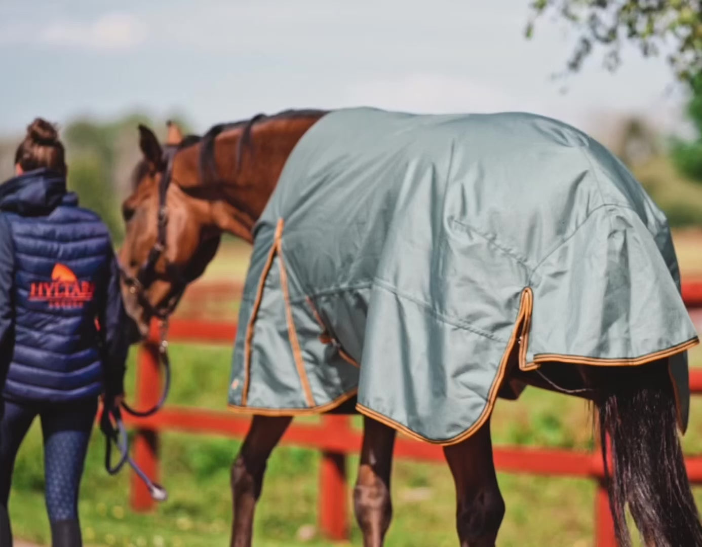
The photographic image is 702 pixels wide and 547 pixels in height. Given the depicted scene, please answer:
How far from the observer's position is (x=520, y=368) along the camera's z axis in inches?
259

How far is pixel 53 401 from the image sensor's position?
26.2 feet

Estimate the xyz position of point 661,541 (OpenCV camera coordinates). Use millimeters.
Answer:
(897, 774, 6488)

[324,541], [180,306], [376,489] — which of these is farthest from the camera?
[180,306]

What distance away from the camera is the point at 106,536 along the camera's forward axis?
11930 mm

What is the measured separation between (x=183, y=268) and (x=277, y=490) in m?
7.94

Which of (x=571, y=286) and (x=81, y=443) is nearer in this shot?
(x=571, y=286)

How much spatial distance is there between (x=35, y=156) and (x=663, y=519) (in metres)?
2.91

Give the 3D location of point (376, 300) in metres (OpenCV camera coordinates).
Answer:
(0.08, 0.08, 6.99)

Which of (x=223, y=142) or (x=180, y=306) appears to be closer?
(x=223, y=142)

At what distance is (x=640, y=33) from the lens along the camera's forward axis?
11.0 m

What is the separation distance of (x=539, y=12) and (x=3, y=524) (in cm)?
431

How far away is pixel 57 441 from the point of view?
26.9ft

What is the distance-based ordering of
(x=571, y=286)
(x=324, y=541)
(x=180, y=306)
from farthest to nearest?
1. (x=180, y=306)
2. (x=324, y=541)
3. (x=571, y=286)

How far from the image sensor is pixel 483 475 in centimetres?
713

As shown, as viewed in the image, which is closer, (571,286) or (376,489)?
(571,286)

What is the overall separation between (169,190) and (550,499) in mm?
7589

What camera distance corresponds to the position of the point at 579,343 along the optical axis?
250 inches

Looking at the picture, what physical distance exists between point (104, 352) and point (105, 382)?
4.6 inches

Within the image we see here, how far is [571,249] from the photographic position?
6.51 metres

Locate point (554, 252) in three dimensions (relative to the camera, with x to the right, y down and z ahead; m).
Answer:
(0.59, -0.06, 6.55)

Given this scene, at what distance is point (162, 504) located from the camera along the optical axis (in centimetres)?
1554

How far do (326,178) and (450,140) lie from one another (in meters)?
0.90
